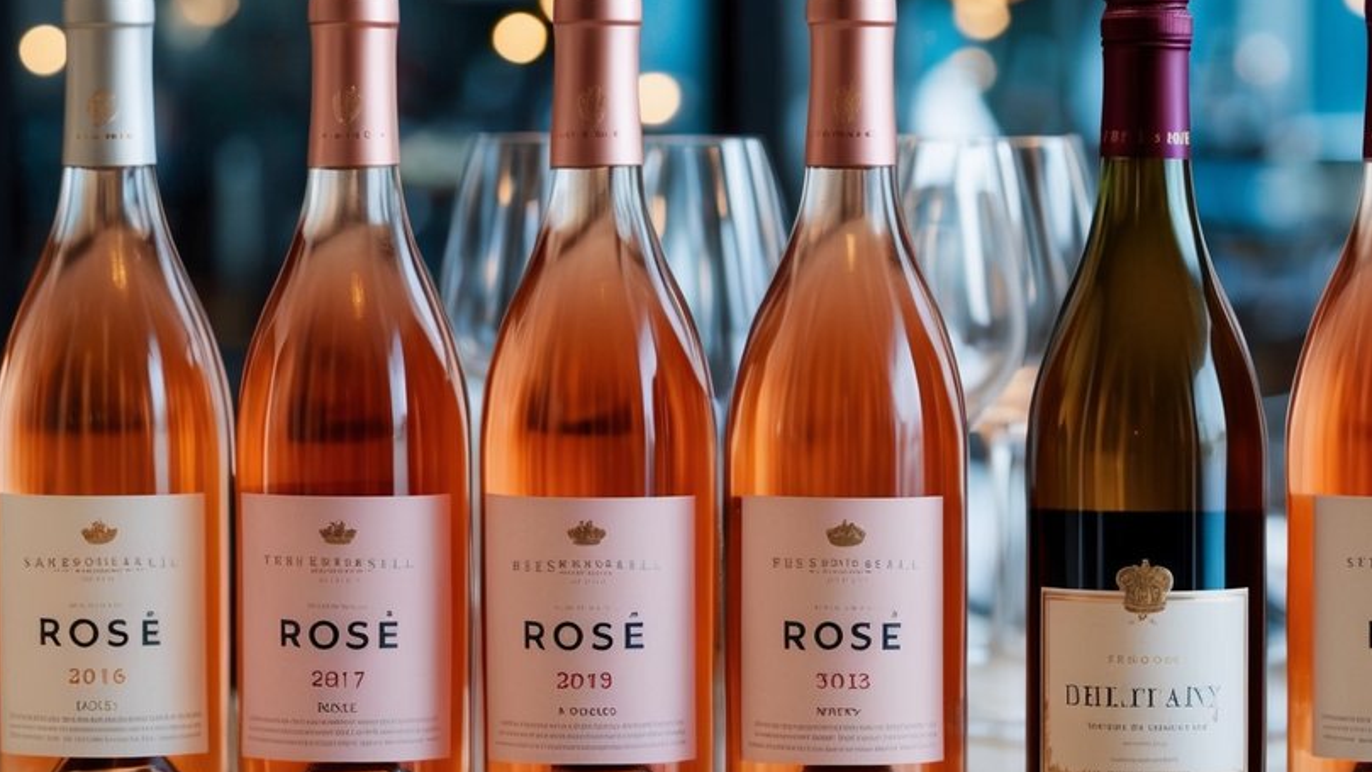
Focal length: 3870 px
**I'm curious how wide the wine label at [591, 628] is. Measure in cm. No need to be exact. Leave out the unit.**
7

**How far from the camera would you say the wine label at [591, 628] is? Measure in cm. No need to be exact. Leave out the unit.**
131

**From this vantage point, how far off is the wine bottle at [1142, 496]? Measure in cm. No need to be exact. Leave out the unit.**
135

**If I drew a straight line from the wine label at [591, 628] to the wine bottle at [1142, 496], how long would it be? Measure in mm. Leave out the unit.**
197

